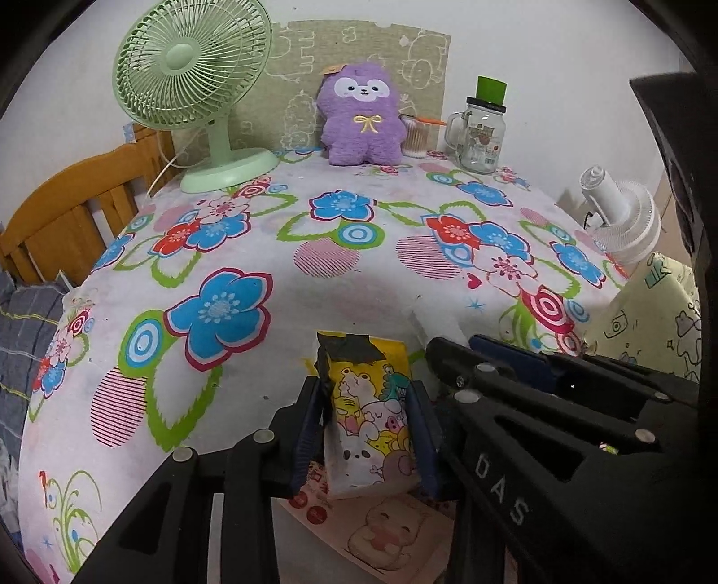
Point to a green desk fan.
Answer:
(193, 86)

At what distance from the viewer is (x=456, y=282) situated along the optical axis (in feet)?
0.682

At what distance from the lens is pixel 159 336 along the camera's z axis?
6.30 inches

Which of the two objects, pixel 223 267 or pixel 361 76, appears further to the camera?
pixel 361 76

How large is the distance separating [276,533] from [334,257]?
0.196 meters

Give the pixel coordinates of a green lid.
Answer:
(491, 90)

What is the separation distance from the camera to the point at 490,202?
331 millimetres

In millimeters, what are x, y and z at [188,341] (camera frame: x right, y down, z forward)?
(-117, 18, 160)

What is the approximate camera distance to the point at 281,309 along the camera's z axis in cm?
18.2

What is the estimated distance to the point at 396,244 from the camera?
24.0cm

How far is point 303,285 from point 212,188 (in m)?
0.275

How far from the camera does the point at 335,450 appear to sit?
9.3cm

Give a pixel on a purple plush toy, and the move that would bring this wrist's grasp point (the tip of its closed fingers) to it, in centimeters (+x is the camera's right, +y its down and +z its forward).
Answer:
(359, 119), offset (-0.3, -33.2, 21.8)

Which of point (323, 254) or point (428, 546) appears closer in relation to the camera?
point (428, 546)

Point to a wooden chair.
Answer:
[76, 211]

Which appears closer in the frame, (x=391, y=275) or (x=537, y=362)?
(x=537, y=362)

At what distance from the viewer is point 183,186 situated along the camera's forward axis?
34.0cm

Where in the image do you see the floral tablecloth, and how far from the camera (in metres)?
(359, 292), 0.196 metres

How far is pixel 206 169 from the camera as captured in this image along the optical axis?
1.141 ft

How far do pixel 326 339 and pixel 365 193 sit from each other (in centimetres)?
24.9

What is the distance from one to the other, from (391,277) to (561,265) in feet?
0.660

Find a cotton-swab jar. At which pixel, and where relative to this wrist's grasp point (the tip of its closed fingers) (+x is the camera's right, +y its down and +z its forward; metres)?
(415, 137), offset (0.098, -0.356, 0.293)

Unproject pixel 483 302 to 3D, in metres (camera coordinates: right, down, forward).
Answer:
(0.092, -0.009, 0.195)
